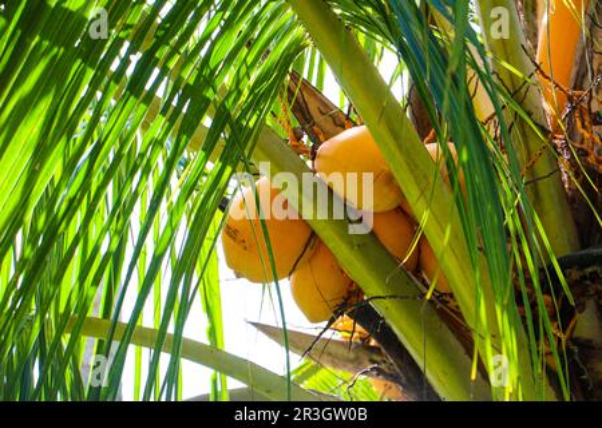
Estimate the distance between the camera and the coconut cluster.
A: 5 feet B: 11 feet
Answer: B: 11 feet
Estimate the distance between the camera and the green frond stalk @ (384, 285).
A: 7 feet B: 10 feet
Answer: B: 10 feet
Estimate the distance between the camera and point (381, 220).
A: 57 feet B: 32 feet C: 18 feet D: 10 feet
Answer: D: 10 feet
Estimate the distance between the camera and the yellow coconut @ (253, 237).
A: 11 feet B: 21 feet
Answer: A: 11 feet
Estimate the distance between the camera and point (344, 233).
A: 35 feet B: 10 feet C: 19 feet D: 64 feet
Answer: B: 10 feet
